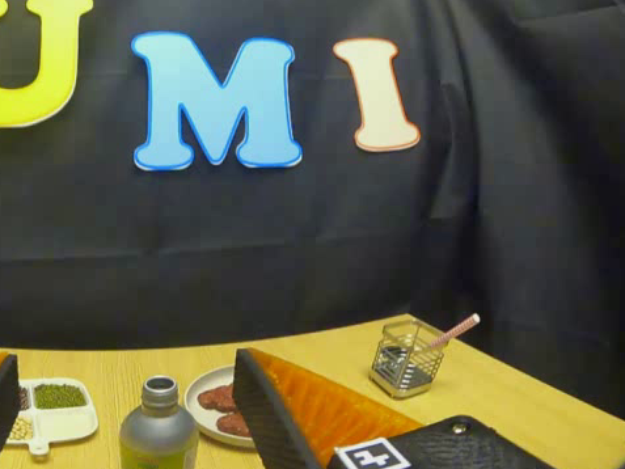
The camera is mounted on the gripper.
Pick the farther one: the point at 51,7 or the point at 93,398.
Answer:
Ranking the point at 51,7 and the point at 93,398 by depth, the farther comes out as the point at 51,7.
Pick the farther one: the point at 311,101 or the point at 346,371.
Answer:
Ranking the point at 311,101 and the point at 346,371 by depth, the farther comes out as the point at 311,101.
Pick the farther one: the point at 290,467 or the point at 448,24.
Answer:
Ranking the point at 290,467 and the point at 448,24 by depth, the farther comes out as the point at 448,24.
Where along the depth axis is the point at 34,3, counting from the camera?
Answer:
The z-distance from the camera to the point at 34,3 is 567 millimetres.
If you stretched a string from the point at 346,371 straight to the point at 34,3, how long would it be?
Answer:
The point at 346,371 and the point at 34,3 are 937 millimetres apart.
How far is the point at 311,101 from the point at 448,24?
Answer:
The segment joining the point at 311,101 and the point at 448,24 has a length of 580 millimetres.
